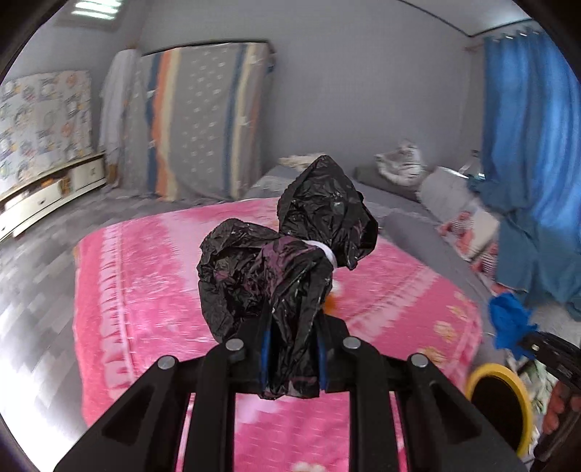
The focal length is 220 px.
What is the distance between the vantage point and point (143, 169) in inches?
75.99

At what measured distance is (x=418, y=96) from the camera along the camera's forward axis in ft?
5.748

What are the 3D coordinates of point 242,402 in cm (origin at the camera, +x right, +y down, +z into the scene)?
(-5.2, 16.7, 19.3)

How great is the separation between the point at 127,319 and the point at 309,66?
2529 millimetres

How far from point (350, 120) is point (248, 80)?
1.117m

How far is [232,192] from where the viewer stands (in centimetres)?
200.5

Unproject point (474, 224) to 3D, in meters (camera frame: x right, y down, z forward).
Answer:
(1.149, -0.137, 1.054)

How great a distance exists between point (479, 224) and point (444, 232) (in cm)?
27.2

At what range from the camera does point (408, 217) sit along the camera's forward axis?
139.5 centimetres

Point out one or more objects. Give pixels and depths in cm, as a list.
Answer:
- pink floral bed [145,283]: 31.0 cm
- crumpled black plastic bag [287,254]: 10.7 cm

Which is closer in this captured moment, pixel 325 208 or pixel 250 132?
pixel 325 208

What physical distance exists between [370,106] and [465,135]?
1.205 meters

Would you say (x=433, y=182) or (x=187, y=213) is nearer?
(x=187, y=213)

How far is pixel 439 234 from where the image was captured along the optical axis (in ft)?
4.203

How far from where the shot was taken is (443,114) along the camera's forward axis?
178.6 centimetres

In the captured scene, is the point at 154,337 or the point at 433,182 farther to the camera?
the point at 433,182

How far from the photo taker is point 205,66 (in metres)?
1.428

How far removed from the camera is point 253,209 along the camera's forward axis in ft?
2.111
